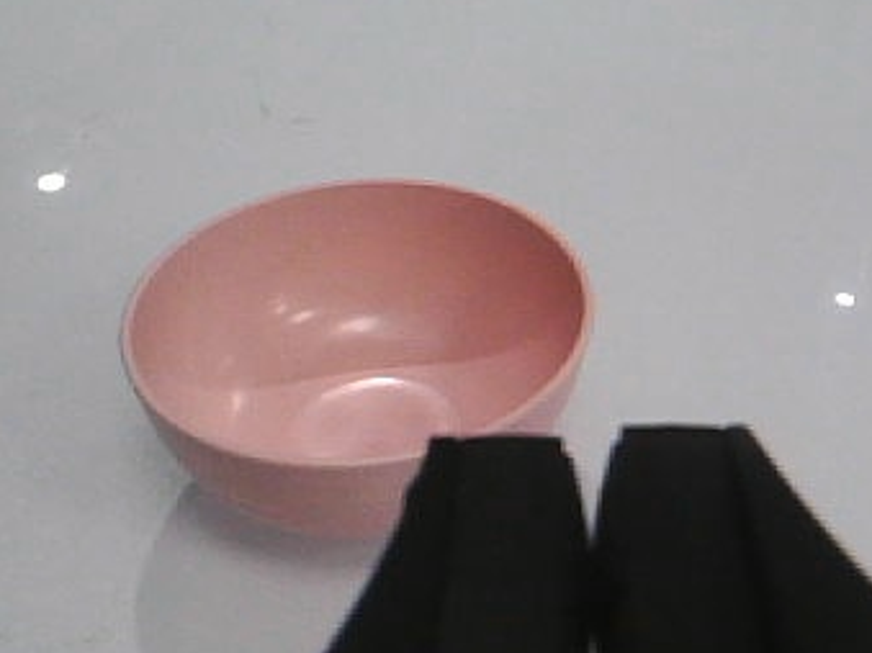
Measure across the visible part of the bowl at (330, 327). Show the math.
Physical span ≈ 13.2 cm
Edges: (175, 452), (544, 224)
Span in the image = √((544 - 175)² + (452 - 224)²) = 434 px
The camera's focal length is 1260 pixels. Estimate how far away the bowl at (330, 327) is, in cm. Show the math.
Distance from the camera = focal length × physical span / span in the image = 1260 × 13.2 / 434 = 38.3 cm
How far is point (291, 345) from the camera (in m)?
0.41
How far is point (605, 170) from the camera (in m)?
0.55
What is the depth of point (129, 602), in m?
0.35
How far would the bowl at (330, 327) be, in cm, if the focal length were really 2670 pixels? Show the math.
Distance from the camera = focal length × physical span / span in the image = 2670 × 13.2 / 434 = 81.2 cm
